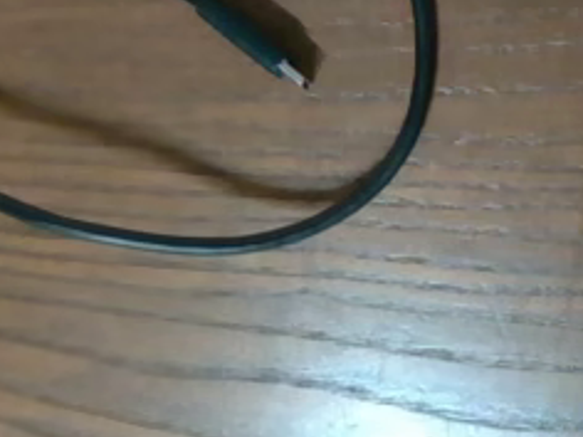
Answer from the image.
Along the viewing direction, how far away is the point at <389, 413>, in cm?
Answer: ~21 centimeters
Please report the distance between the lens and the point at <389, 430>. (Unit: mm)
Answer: ~212 millimeters
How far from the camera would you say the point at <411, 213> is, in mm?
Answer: ~197 millimeters
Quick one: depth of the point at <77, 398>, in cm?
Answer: ~25 centimeters
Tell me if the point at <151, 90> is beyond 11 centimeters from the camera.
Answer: yes
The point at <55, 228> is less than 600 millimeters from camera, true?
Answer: yes
